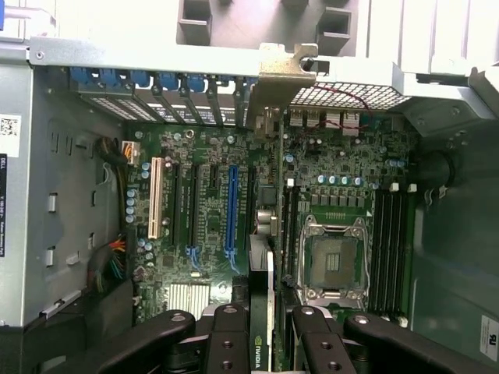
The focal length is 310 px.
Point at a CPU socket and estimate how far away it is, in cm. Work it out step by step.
Location: (333, 276)
Opposite edges: (331, 303), (336, 225)
Size in the image = √((336 − 331)² + (303 − 225)²) = 78 px
Physical size ≈ 8.5 cm
Depth = focal length × physical size ÷ size in the image = 310 × 8.5 ÷ 78 = 33.8 cm
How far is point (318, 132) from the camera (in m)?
0.336
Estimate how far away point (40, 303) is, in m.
0.207
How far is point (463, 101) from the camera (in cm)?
21.0
